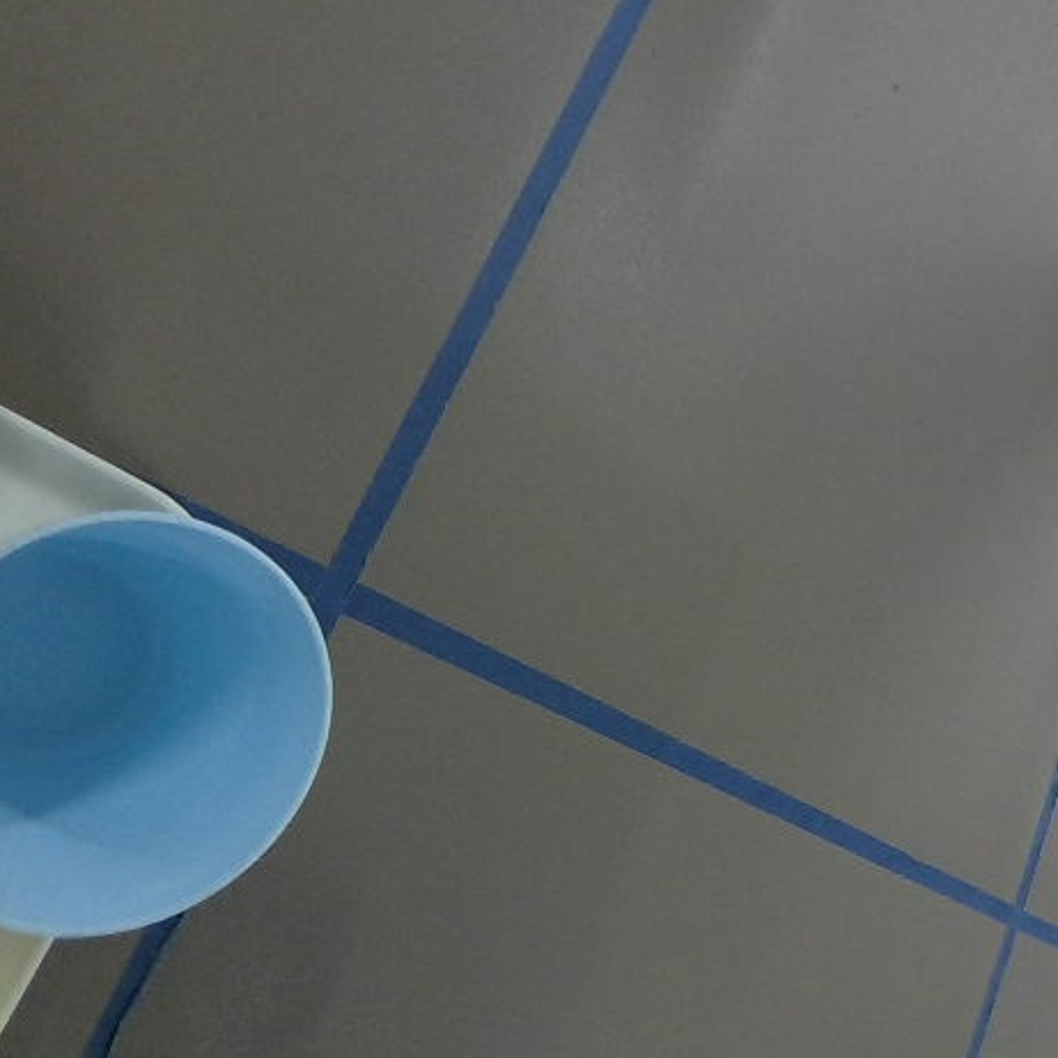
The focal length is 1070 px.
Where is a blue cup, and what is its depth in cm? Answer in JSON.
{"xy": [125, 673], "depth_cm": 26.0}
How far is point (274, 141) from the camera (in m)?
0.28
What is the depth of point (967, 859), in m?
0.50
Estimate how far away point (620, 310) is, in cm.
35.9
